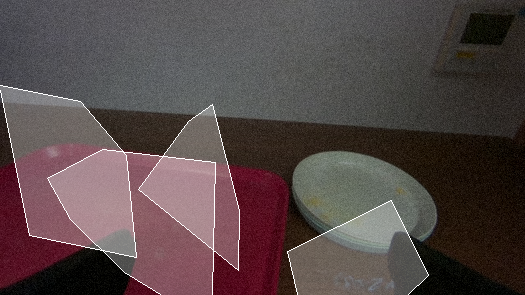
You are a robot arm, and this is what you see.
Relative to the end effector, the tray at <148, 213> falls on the left.
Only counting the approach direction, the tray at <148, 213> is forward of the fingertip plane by 7.8 in.
